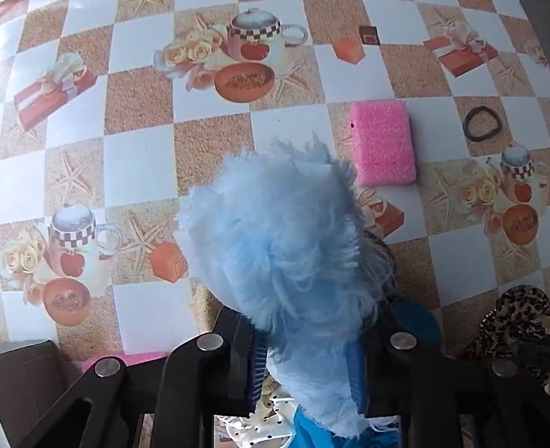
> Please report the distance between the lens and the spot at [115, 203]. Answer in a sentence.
I'd estimate 26.0 centimeters.
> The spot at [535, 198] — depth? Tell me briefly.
27.9 centimeters.
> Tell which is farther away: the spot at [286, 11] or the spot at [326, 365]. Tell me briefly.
the spot at [286, 11]
